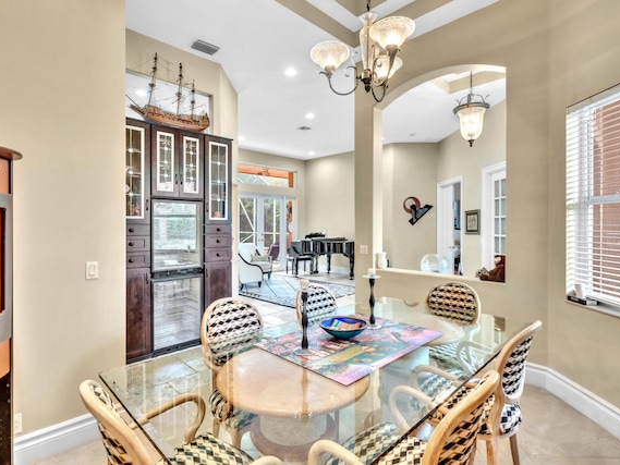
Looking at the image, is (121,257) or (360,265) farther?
(360,265)

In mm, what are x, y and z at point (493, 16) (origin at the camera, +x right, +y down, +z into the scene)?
(1701, -2009, 3112)

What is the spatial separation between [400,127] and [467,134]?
2698mm

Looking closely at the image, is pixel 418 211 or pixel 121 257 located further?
pixel 418 211

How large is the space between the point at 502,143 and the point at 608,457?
4285 millimetres

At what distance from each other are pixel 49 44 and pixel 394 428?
2.80m

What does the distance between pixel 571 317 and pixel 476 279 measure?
0.83m

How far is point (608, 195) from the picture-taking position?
2398 mm

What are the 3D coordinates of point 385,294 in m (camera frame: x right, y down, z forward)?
(0.90, 0.75, 3.97)

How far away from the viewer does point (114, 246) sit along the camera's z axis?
2255 millimetres

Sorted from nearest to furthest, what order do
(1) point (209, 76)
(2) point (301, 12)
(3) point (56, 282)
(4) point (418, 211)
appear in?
1. (3) point (56, 282)
2. (2) point (301, 12)
3. (1) point (209, 76)
4. (4) point (418, 211)

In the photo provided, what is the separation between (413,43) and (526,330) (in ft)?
10.8

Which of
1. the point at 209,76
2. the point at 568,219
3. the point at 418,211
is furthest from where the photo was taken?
the point at 418,211

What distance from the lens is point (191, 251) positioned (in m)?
3.42

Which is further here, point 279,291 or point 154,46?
point 279,291

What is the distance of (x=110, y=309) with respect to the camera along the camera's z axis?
2.24 metres

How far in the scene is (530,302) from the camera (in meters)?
2.98

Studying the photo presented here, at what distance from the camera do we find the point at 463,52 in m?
3.30

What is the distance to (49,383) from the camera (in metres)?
1.98

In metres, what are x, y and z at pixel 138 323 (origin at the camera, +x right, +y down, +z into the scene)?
(-1.53, 0.82, 2.92)

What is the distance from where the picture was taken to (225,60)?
397 centimetres

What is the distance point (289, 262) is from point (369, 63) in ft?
29.6

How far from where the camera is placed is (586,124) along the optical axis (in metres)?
2.54
